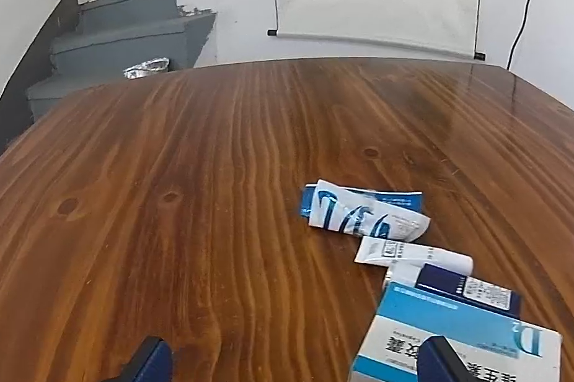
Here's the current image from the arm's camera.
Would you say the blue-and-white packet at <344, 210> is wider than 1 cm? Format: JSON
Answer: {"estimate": true}
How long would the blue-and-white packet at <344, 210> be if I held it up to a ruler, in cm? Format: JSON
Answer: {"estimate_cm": 8.2}
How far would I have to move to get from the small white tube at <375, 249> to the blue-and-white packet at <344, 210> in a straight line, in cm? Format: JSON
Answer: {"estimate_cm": 3.8}
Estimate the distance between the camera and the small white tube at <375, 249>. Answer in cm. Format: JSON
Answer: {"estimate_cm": 25.4}
